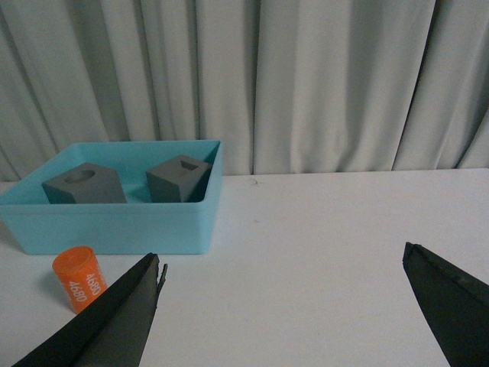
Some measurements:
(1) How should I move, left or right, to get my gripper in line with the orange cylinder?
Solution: Left.
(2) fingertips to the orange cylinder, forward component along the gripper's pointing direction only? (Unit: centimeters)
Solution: 18.5 centimeters.
